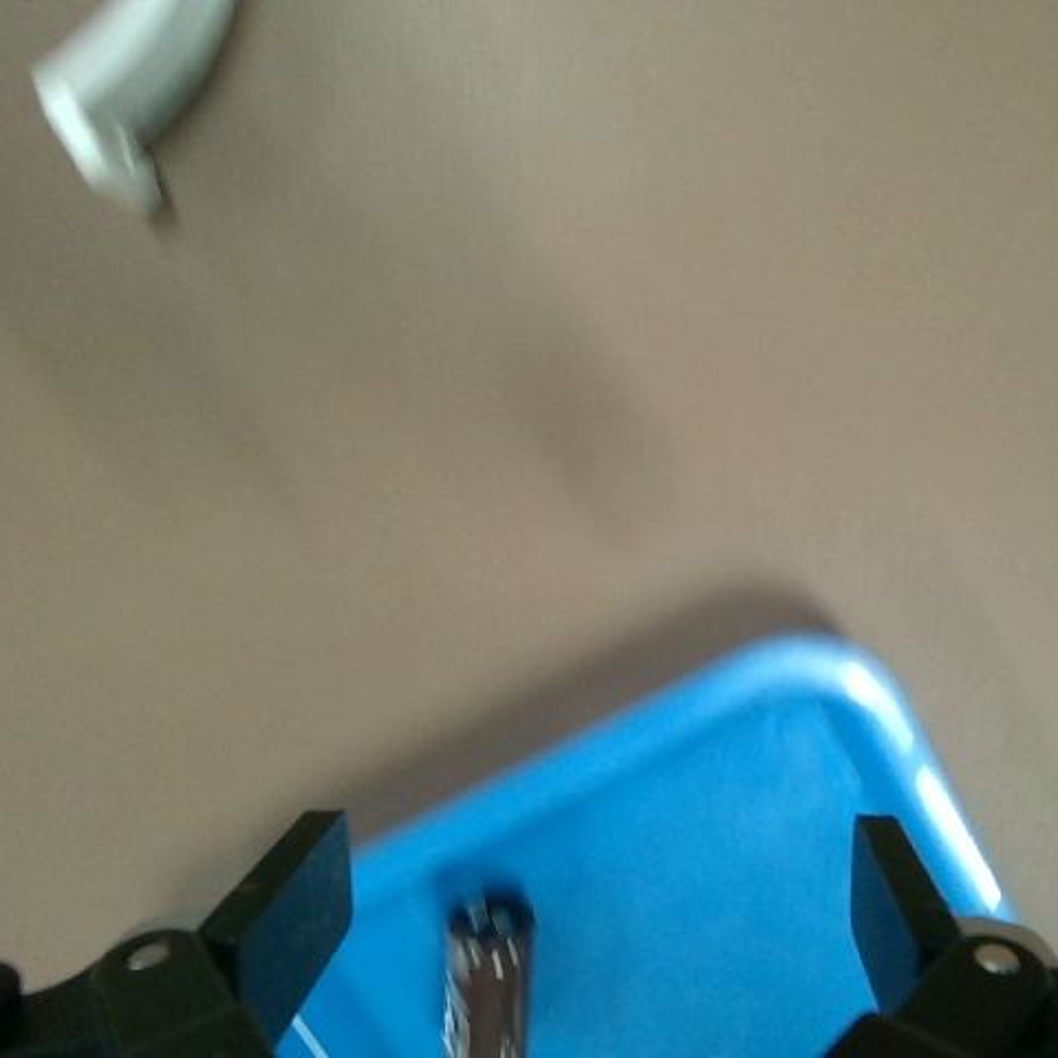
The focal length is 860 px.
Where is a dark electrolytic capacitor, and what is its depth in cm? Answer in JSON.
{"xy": [494, 926], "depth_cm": 27.9}
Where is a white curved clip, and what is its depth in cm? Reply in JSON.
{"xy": [131, 67], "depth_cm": 22.7}
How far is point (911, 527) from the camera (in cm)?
27.7
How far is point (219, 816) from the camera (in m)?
0.29
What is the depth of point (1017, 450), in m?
0.27
